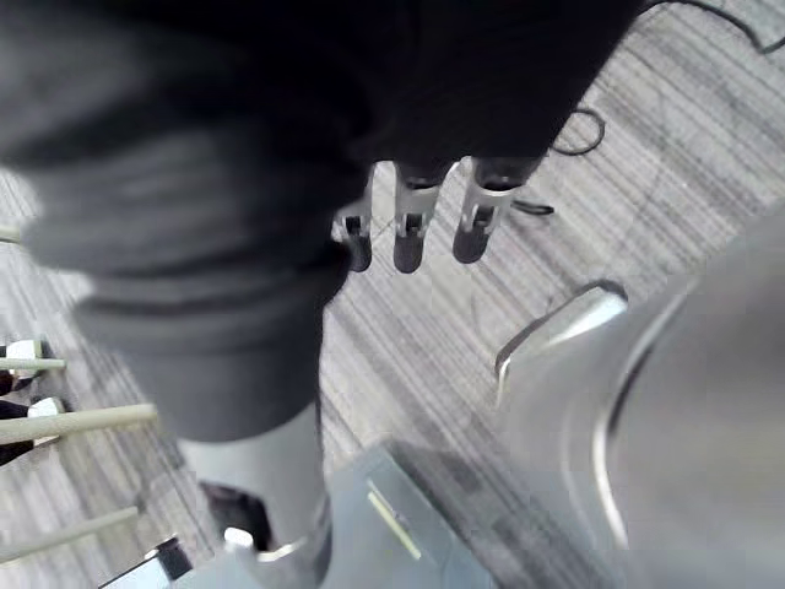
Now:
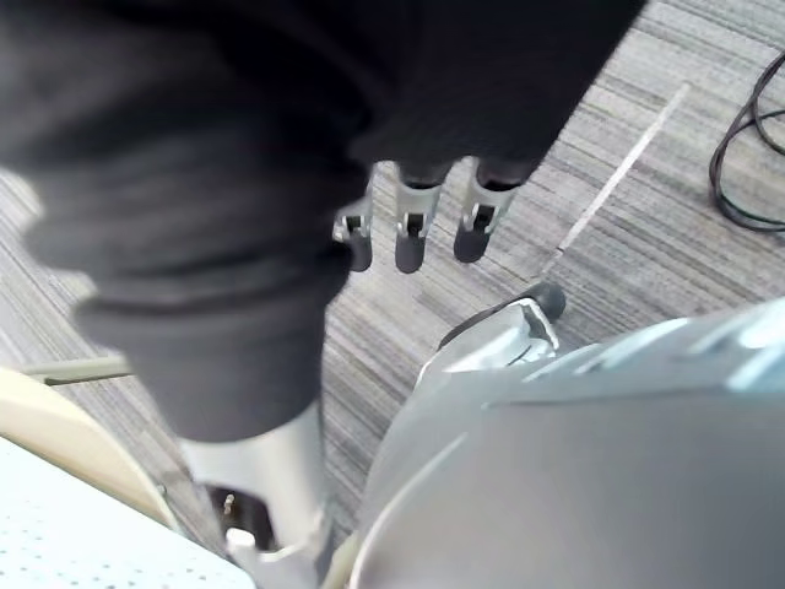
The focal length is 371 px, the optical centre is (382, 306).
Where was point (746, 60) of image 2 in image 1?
hidden
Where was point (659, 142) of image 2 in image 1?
hidden
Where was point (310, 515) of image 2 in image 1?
on the gripper
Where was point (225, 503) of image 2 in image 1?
on the gripper
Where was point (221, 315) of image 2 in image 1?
on the gripper
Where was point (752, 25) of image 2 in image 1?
hidden
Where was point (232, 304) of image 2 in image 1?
on the gripper
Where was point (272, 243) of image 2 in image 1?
on the gripper
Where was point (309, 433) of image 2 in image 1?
on the gripper
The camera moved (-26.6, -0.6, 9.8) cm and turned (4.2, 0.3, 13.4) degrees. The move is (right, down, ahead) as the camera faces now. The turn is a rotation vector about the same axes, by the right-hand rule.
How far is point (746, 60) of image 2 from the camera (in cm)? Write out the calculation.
Same point in image 1: hidden, so can't triangulate
Estimated depth: about 43.1 cm
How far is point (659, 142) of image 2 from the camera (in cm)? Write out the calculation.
Same point in image 1: hidden, so can't triangulate
Estimated depth: about 46.4 cm
